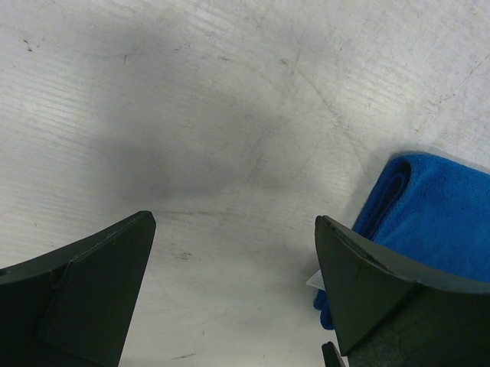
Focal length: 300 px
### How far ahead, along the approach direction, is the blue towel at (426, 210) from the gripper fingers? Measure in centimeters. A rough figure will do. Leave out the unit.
4

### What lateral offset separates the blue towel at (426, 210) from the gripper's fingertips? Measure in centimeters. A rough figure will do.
right 13

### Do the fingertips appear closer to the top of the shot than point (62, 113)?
no

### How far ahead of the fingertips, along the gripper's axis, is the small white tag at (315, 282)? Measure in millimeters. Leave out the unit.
11

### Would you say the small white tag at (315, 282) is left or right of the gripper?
right

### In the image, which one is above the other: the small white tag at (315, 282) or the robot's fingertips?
the robot's fingertips

